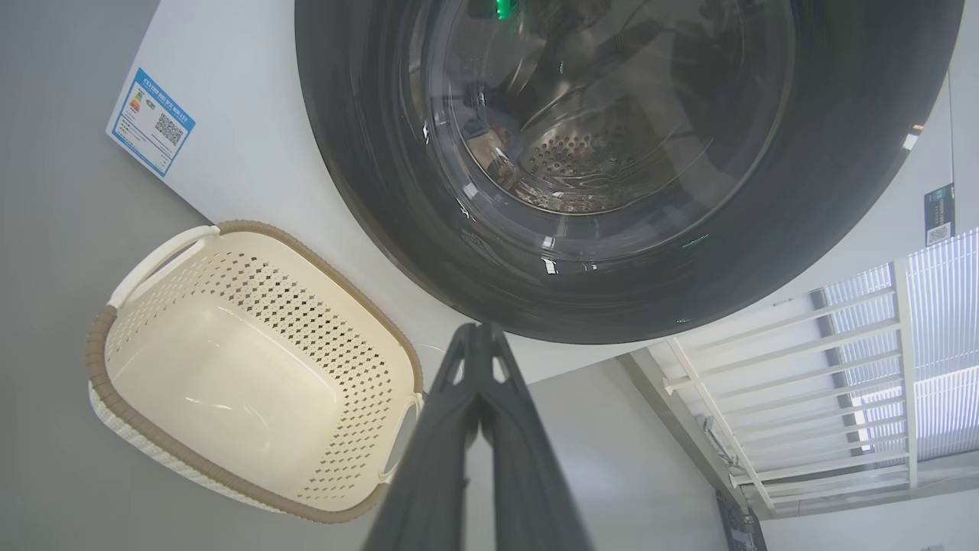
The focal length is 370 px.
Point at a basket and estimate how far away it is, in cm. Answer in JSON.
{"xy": [256, 373], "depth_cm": 45.0}
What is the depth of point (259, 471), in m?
0.400
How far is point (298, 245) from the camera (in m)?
0.404
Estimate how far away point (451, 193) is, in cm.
36.6
